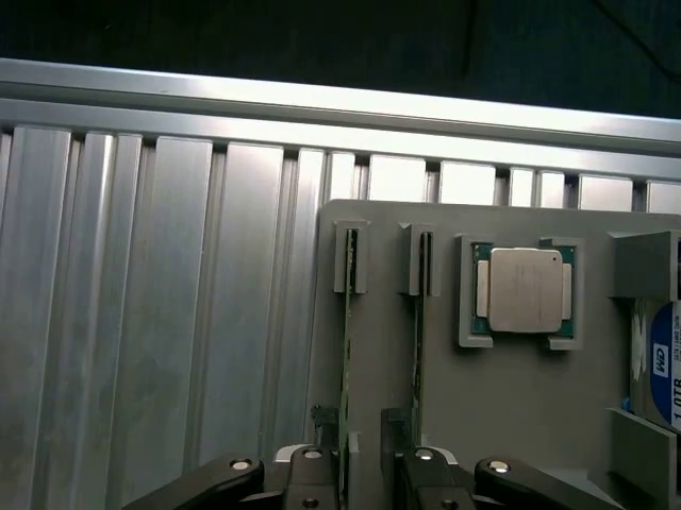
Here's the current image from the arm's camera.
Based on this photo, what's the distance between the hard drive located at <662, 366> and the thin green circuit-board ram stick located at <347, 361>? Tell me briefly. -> 151 mm
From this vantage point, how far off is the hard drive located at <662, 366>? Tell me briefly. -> It's about 199 mm away.
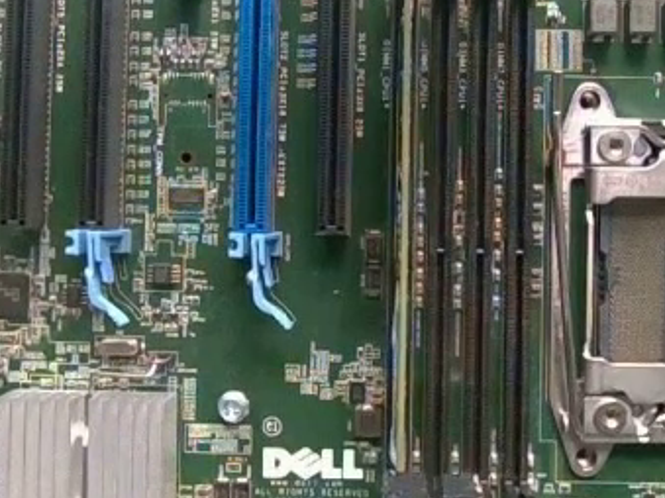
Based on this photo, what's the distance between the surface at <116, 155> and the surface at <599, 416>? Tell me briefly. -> 143 mm
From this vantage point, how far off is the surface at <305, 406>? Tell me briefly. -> It's about 208 mm away.
